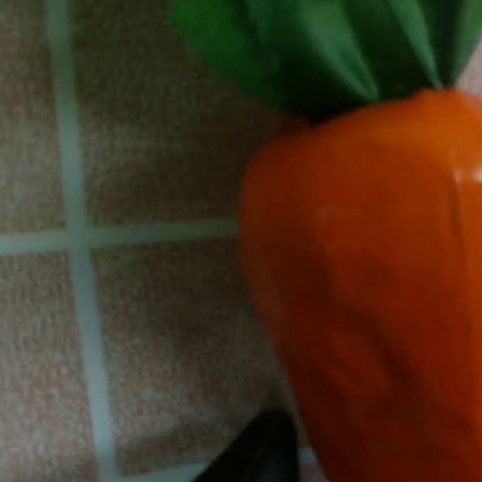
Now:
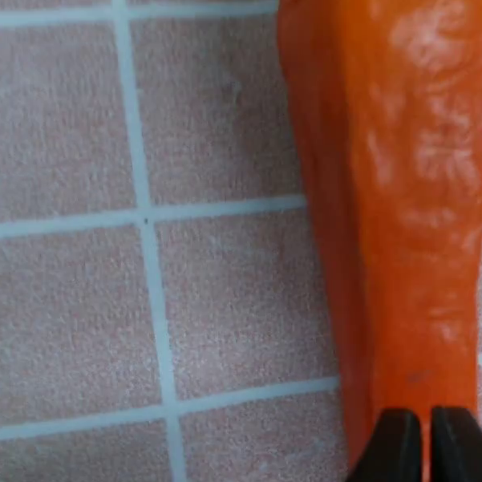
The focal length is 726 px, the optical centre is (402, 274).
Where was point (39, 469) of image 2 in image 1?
out of view
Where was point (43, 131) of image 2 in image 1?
out of view
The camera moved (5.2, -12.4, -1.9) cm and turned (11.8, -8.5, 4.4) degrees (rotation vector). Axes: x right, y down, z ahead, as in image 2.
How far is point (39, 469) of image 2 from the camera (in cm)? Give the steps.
Match in image 1: out of view, so can't triangulate
Depth by eye ≈ 17.1 cm
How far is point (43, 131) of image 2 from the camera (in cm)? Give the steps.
Match in image 1: out of view, so can't triangulate
Depth by eye ≈ 16.7 cm
